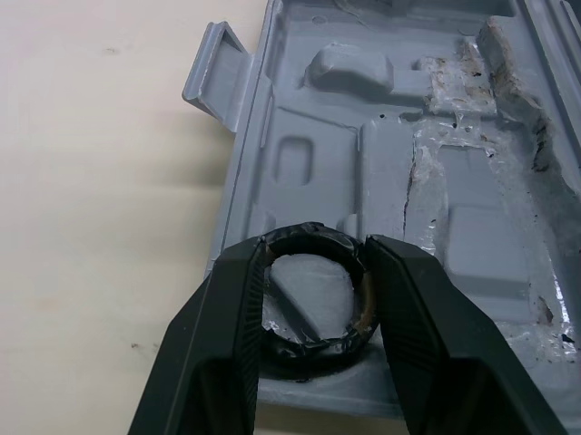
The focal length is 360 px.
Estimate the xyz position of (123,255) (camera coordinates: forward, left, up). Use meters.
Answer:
(0.123, 0.057, -0.014)

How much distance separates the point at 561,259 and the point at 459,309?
72 millimetres

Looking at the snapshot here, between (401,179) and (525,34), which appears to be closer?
(401,179)

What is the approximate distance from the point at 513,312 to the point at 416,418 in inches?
2.15

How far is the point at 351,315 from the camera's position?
0.098 metres

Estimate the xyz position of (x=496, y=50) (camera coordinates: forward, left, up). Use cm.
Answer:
(15.1, -8.8, 7.1)

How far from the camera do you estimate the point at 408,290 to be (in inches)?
2.75

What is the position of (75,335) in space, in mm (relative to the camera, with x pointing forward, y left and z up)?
(110, 67, -38)

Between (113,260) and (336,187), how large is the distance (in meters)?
0.080

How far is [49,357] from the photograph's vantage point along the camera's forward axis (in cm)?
10.7

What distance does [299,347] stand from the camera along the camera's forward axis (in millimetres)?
87

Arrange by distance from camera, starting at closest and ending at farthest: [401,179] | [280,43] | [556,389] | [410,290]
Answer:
[410,290]
[556,389]
[401,179]
[280,43]

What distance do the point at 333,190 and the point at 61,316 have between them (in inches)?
3.84

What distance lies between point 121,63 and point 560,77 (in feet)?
0.626

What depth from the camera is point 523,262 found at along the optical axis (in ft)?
0.352

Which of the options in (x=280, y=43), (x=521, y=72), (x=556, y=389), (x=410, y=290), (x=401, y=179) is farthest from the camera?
(x=280, y=43)

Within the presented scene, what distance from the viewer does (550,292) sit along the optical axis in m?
0.106

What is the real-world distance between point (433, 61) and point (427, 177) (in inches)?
2.50

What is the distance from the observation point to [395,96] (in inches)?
5.57

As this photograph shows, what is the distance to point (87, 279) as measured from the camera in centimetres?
11.9

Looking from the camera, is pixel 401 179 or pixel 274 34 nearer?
pixel 401 179

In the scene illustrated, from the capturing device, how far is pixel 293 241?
0.105 meters
